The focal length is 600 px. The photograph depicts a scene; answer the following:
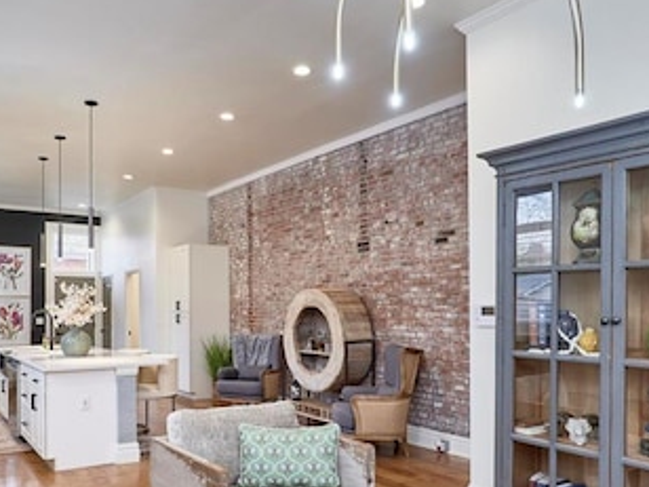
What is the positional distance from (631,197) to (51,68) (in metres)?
4.10

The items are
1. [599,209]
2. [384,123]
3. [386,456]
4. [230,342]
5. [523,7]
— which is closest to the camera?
[599,209]

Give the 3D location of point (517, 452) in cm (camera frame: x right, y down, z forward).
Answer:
(101, 110, 314)

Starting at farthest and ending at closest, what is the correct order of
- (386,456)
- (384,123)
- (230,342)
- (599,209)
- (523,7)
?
(230,342)
(384,123)
(386,456)
(523,7)
(599,209)

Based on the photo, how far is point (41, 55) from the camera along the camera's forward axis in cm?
445

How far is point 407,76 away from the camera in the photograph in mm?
4873

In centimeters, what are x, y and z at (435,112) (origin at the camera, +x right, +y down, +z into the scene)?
(98, -115, 565)

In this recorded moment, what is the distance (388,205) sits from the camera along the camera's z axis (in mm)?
6101

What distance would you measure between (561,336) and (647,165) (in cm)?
88

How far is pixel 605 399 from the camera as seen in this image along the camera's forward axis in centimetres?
279

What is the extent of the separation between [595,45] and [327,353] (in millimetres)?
3928

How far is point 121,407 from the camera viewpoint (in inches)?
197

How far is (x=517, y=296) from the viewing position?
10.6 ft

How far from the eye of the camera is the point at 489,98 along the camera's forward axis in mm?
3915

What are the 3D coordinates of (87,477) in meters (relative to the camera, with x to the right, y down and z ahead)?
(-1.84, 1.82, 4.44)

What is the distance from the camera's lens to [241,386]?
22.2 feet

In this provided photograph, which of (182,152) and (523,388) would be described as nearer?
(523,388)

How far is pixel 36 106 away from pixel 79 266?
66.3 inches

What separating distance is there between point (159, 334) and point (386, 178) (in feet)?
14.9

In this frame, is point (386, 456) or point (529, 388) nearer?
point (529, 388)

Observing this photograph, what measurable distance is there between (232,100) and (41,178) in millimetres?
4387

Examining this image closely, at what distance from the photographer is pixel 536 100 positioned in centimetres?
366
